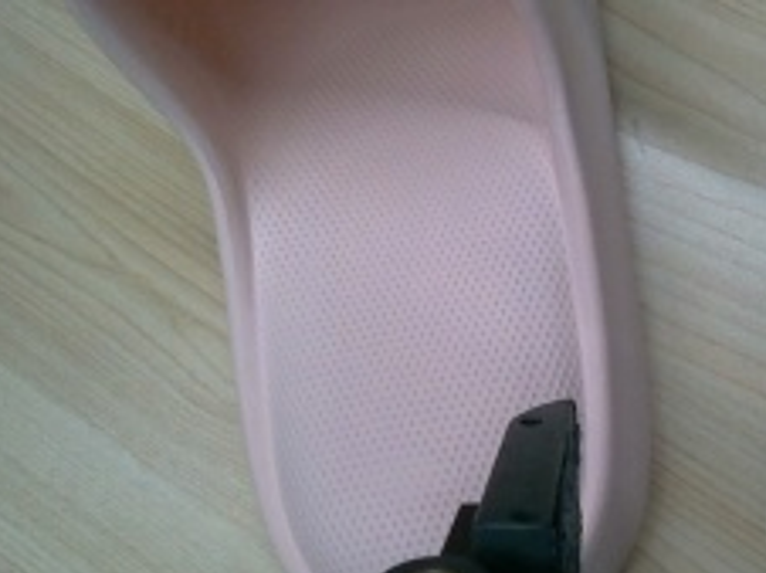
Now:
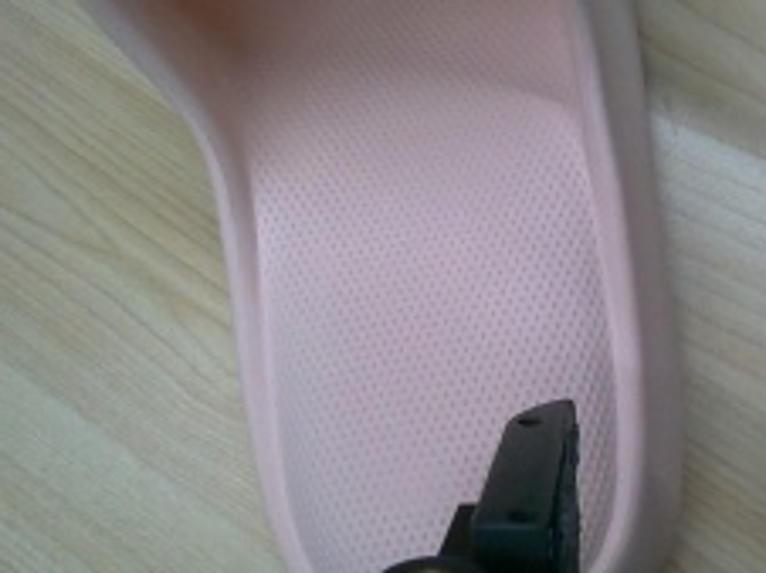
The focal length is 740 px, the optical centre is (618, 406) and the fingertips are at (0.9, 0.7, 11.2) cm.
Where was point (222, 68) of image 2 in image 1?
[220, 94]
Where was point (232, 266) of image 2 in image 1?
[229, 276]
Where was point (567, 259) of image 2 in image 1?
[539, 266]
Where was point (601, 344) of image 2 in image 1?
[571, 345]
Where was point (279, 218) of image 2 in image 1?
[273, 232]
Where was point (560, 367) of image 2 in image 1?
[535, 369]
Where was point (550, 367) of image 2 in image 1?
[526, 369]
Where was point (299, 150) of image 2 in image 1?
[291, 169]
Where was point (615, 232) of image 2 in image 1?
[582, 240]
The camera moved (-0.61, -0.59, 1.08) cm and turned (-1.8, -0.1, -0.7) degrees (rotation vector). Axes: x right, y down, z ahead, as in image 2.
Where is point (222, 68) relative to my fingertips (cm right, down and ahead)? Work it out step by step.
Same point in image 1: (220, 94)
Lens distortion: small
Without the rotation = (220, 94) rotated by (1.8, 0.1, 0.7) degrees = (220, 62)
Disparity in y = 62 - 68 = -6 px, too small to triangulate
Estimated depth ≈ 14.9 cm
Right of the camera ≈ -8.1 cm
Down from the camera ≈ -6.9 cm
Offset = (right, down, depth) - fingertips = (-8.1, -6.9, 14.9) - (0.9, 0.7, 11.2) = (-9.0, -7.6, 3.7) cm
Between the fingers? no
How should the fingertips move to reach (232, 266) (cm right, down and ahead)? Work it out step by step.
Same point in image 1: (229, 276)
Lens distortion: small
Without the rotation = (229, 276) rotated by (1.8, 0.1, 0.7) degrees = (230, 247)
Disparity in y = 247 - 266 = -19 px
Pixels from centre = 247 - 406 = -159 px
Depth = (focal length · move down - pixels from centre · move ahead) / disparity = (740 · (-0.59) - (-159) · 1.08) / (-19) = (-436.6 - (-171.72)) / (-19) = -264.88 / (-19) = 13.9 cm
Right of the camera = (x - centre x) · depth / focal length = (232 - 618) · 13.9 / 740 = -7.3 cm
Down from the camera = (y - centre y) · depth / focal length = (266 - 406) · 13.9 / 740 = -2.6 cm
Offset = (right, down, depth) - fingertips = (-7.3, -2.6, 13.9) - (0.9, 0.7, 11.2) = (-8.2, -3.3, 2.7) cm
Between the fingers? no
